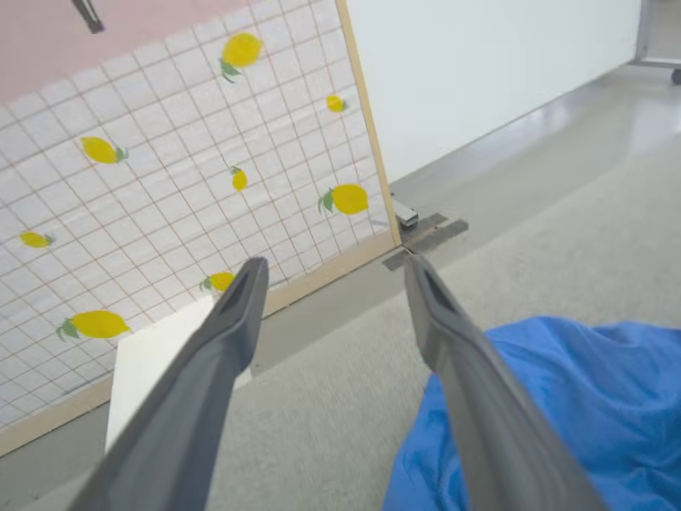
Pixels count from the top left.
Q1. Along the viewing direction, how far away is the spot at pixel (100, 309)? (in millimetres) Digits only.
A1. 668

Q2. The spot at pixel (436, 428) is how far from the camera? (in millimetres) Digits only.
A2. 208

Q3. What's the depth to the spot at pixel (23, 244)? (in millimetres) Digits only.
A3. 551

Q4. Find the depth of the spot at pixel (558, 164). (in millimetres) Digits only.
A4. 1032

